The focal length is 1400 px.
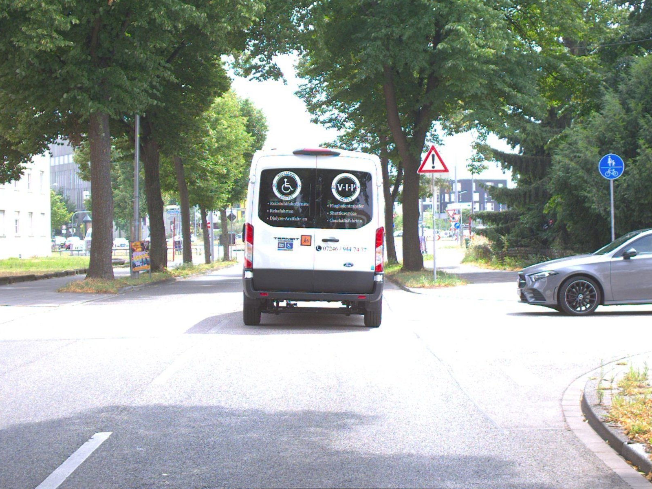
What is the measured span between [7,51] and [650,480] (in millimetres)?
27129

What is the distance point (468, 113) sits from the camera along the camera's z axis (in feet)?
163

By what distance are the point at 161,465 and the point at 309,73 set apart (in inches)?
1580

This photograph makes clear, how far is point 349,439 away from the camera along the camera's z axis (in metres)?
9.87

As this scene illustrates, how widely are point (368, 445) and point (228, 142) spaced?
50.3 m

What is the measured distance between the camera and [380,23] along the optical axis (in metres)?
43.5

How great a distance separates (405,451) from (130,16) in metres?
29.1

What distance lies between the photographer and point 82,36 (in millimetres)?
34380

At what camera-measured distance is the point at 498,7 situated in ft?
130

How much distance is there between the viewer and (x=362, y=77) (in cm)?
4426

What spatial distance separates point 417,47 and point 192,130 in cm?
1049

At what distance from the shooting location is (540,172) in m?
68.4

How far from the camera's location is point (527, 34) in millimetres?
40607

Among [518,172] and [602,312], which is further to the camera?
[518,172]

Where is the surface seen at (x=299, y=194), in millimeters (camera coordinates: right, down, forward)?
(-362, -677, 18837)

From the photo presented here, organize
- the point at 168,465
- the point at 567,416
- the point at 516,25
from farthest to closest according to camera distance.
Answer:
the point at 516,25
the point at 567,416
the point at 168,465

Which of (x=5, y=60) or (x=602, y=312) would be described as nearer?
(x=602, y=312)

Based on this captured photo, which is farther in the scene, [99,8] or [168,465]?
[99,8]

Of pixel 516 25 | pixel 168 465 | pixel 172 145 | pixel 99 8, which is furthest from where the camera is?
pixel 172 145

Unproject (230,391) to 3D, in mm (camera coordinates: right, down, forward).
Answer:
(-850, 1297, 12376)

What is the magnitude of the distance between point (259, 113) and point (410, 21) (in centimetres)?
3789

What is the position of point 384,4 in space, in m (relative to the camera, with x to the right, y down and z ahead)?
(1.84, -7.47, 43.68)

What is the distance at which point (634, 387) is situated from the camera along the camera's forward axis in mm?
11520
